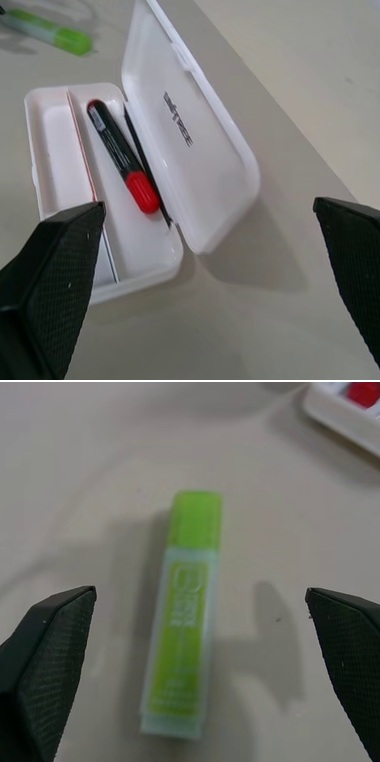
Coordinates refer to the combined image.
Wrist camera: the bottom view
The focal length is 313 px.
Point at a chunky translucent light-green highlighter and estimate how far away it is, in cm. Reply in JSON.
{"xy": [184, 610], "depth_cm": 11.5}
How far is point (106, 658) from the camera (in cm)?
12.7
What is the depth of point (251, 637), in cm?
12.7
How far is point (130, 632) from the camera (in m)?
0.13
